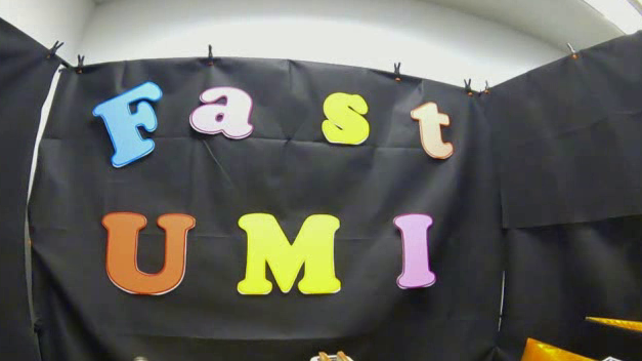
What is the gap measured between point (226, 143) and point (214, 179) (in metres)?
0.155

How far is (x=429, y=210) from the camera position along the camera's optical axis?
1103 mm

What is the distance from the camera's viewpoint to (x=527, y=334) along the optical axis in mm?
872

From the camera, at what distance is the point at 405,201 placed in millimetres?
1123

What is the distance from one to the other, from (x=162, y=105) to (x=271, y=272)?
0.784 meters

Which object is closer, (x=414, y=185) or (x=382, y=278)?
(x=382, y=278)

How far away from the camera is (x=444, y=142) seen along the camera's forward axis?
1206mm

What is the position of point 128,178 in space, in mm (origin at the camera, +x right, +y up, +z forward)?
(-638, 27, 961)

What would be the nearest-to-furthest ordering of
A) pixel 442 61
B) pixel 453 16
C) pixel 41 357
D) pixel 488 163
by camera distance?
pixel 41 357 < pixel 488 163 < pixel 442 61 < pixel 453 16

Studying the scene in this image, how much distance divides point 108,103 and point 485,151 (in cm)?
145.6

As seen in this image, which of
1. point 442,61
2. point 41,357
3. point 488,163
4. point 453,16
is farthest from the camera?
point 453,16

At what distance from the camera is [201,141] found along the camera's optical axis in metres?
1.066

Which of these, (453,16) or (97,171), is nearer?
(97,171)

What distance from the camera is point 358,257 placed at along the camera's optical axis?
104.2 centimetres

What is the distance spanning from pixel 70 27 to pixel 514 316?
7.931 feet

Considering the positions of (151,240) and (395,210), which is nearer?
(151,240)

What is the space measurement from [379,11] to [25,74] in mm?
1721

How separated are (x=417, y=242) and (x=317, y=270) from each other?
1.170ft

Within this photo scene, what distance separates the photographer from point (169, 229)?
0.942 meters

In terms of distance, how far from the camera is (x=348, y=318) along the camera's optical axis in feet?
3.152

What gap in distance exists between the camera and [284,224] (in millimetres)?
1042

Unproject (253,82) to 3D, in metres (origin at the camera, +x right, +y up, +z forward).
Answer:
(-0.240, 0.431, 1.182)

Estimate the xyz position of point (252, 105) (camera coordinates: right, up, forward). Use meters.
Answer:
(-0.238, 0.318, 1.149)
